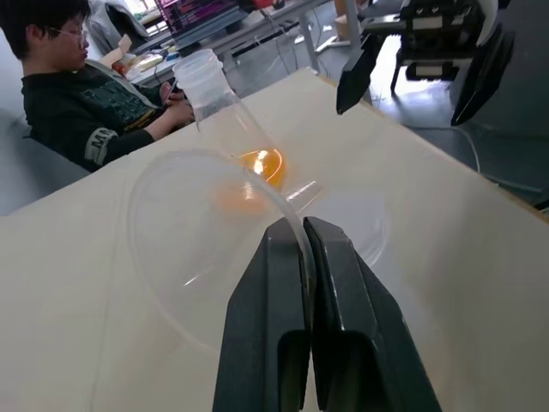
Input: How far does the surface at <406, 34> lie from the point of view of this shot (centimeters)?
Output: 25.0 cm
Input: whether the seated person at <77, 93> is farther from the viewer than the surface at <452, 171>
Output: yep
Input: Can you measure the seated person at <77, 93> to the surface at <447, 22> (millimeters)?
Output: 936 mm
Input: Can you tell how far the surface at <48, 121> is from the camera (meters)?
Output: 0.829 m
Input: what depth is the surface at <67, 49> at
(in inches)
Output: 34.7 in
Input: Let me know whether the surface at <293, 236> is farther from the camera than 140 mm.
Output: nope
